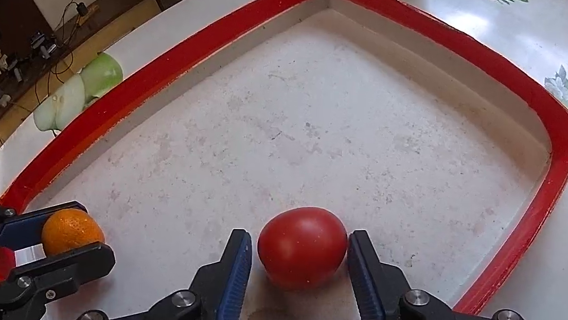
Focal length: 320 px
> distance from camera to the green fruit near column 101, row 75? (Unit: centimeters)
Approximately 21.6 centimeters.
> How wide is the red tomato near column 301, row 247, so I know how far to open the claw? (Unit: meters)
Approximately 0.033 meters.
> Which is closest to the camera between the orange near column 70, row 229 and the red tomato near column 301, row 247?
The red tomato.
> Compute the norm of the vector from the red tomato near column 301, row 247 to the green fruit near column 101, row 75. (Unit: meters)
Approximately 0.217 meters.
